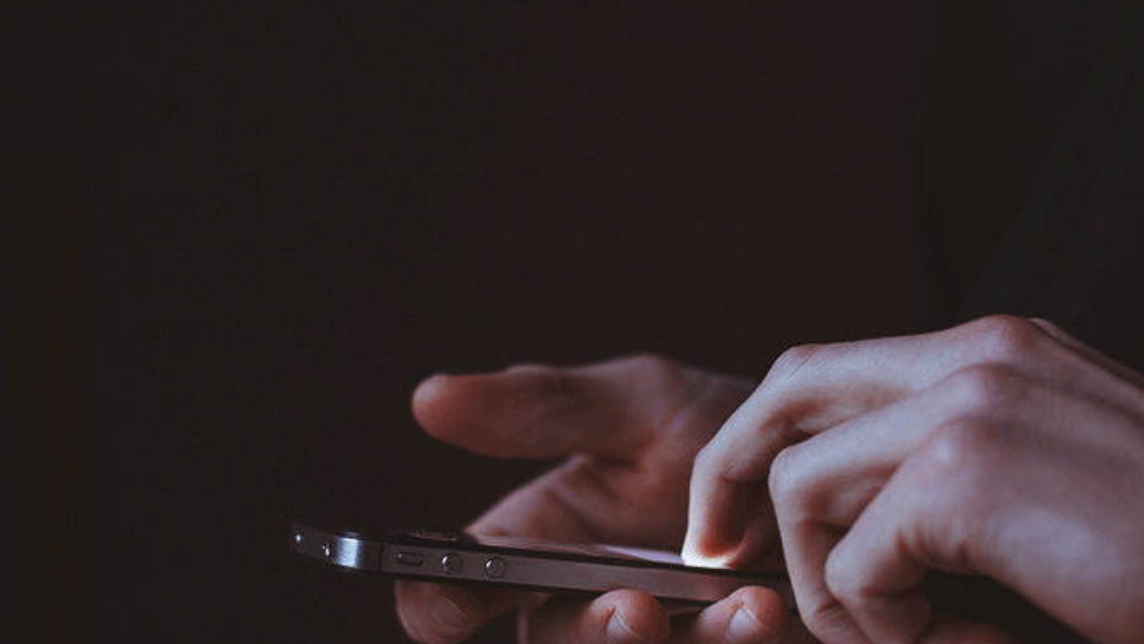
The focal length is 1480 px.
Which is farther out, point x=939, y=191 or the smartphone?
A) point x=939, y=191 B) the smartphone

A)

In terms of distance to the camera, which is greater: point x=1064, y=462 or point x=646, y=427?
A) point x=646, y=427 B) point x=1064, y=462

A)

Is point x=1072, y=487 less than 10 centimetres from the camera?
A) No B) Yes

A)

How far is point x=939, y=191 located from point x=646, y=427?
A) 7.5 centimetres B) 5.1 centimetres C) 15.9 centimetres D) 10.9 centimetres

D)

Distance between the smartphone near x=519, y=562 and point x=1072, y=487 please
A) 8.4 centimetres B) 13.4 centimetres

B)

